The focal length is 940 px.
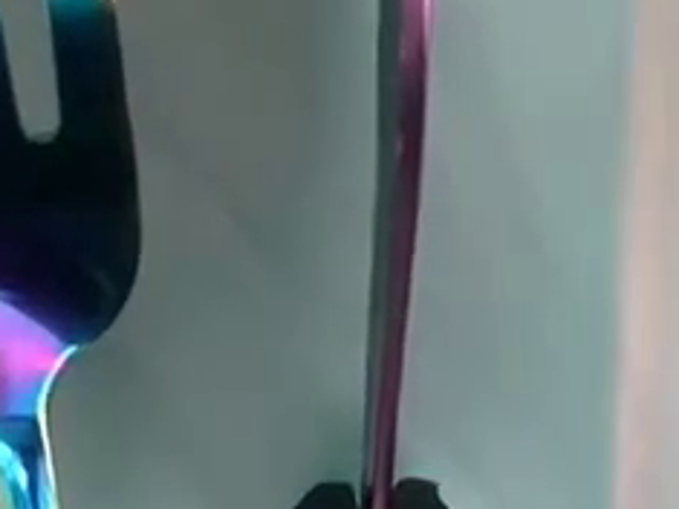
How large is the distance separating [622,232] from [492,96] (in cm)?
2.1

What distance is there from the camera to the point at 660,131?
0.100 m

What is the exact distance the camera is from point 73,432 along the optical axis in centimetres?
10.0

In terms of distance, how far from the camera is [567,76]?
9.5cm

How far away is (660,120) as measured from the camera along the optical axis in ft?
0.328

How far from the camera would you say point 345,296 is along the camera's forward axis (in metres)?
0.099

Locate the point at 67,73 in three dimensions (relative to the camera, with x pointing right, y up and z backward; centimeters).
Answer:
(-2.6, 1.7, -9.0)

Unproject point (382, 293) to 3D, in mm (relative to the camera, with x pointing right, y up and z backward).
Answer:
(4, -4, -99)

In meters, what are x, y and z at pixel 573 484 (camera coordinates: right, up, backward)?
(0.027, -0.027, -0.109)

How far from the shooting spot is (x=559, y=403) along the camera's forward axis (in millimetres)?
105

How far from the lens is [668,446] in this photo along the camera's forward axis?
11.2 cm

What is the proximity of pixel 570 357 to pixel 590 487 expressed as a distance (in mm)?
18

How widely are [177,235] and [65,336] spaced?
1.6cm

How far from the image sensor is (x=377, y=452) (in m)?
0.103

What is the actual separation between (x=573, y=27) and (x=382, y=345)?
37mm

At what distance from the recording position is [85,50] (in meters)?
0.090

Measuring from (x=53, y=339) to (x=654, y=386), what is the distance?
0.067m
